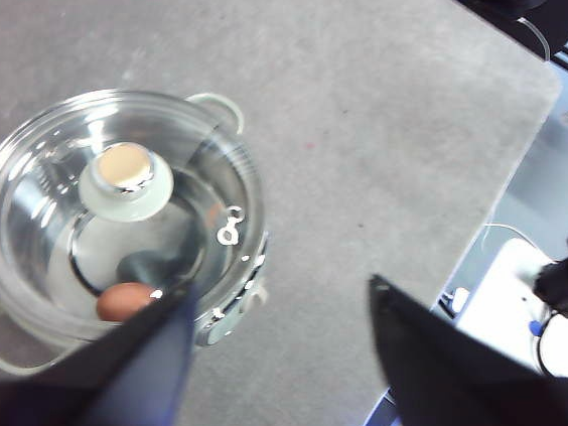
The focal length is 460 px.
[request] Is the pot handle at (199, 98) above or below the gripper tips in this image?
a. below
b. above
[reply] b
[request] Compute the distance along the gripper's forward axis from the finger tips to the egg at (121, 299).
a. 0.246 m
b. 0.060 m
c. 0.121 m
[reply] a
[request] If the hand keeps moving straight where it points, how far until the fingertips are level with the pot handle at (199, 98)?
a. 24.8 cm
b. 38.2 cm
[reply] b
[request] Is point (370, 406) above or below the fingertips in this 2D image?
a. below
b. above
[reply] a
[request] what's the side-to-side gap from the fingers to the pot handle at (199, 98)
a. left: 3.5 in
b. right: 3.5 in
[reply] a
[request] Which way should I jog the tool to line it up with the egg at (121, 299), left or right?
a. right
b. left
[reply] b
